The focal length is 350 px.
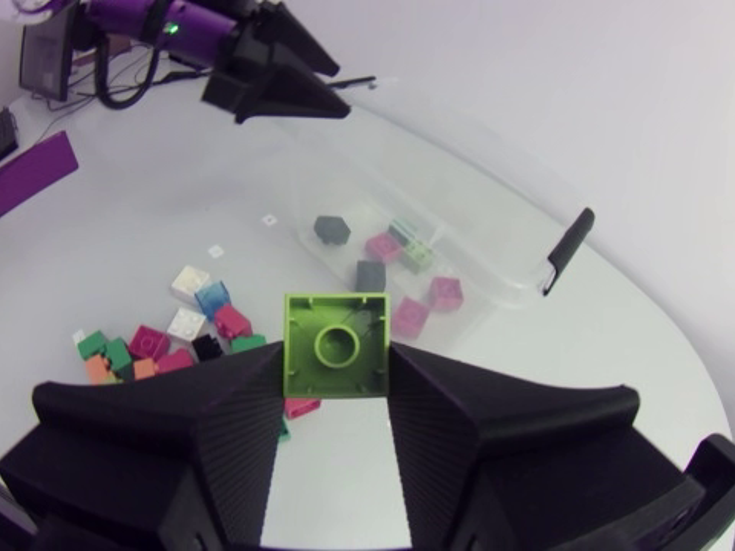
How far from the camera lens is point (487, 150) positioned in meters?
0.338

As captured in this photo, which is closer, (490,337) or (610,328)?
(490,337)

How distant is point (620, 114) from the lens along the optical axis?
385mm

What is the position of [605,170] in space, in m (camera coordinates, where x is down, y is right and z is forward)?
(-0.163, 0.392, 0.453)

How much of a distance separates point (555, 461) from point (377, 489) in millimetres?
268

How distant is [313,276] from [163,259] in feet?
0.610

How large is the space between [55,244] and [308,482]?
45.7 cm

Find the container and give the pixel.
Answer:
(480, 244)

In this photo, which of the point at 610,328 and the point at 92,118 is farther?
the point at 92,118

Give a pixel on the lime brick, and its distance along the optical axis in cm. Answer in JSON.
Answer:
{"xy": [336, 345], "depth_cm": 10.4}

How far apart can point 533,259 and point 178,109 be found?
2.393ft

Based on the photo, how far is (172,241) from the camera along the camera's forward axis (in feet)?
1.274

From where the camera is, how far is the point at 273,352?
0.088 m

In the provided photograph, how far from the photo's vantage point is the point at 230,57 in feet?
0.531

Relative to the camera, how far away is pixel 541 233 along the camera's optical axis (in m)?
0.327

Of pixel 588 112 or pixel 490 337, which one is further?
pixel 588 112

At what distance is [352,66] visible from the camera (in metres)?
0.660

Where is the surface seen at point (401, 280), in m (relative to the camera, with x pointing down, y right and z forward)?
(0.005, 0.028, 0.287)

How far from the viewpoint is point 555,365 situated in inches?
14.38
